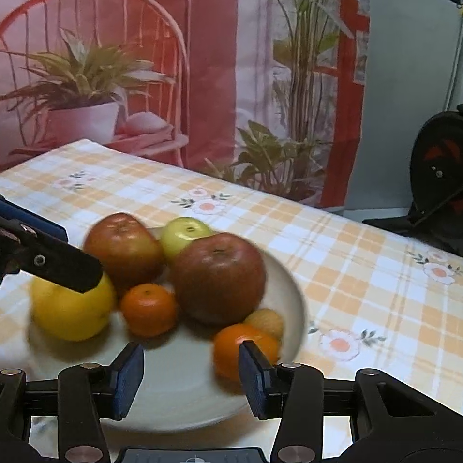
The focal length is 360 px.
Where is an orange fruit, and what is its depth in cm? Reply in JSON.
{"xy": [149, 309], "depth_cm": 23.5}
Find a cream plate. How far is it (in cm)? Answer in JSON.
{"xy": [182, 395], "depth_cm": 21.2}
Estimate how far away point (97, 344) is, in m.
0.24
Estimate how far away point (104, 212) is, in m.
0.41
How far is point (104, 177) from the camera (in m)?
0.49
